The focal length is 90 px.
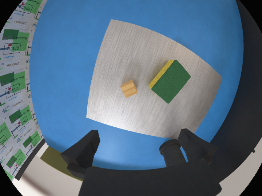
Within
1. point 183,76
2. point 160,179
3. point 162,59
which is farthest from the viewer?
point 162,59

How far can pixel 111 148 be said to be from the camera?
31.1cm

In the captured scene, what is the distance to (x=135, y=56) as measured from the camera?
20.0 cm

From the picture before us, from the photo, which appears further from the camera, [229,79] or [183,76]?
[229,79]

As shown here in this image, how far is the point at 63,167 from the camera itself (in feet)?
1.011

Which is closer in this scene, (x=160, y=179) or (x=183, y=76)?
(x=160, y=179)

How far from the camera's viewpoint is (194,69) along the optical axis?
8.12 inches

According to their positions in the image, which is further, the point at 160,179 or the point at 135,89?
the point at 135,89

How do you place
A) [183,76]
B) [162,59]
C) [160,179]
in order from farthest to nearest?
[162,59] > [183,76] > [160,179]

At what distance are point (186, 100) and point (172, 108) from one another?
5.0 cm

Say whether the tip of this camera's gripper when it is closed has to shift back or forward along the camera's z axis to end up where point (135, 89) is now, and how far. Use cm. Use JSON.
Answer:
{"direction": "forward", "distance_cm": 10.4}

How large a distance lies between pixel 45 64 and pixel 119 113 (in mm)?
310

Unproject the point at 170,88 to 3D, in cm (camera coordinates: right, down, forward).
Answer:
(8.7, -2.1, 18.6)

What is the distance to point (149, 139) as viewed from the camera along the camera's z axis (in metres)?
0.292

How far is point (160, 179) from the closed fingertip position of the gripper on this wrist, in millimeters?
67

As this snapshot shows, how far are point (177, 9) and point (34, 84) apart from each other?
567mm

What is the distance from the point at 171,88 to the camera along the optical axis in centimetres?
18.6

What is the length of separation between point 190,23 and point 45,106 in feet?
1.895

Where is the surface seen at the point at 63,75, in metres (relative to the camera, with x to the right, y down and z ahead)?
(-0.199, -0.065, 0.213)

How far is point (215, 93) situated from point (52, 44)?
580 millimetres

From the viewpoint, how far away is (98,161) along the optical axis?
1.171 feet

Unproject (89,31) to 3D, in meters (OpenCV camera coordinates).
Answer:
(-0.106, -0.172, 0.173)

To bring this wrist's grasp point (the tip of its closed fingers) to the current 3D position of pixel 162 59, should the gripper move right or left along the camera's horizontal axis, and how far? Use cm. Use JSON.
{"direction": "right", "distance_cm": 6.5}

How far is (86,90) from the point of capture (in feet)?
0.752

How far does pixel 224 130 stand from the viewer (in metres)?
0.263

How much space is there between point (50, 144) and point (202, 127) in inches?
31.19

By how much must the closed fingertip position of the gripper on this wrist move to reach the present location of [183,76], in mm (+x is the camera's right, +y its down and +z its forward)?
(104, -92, 81)
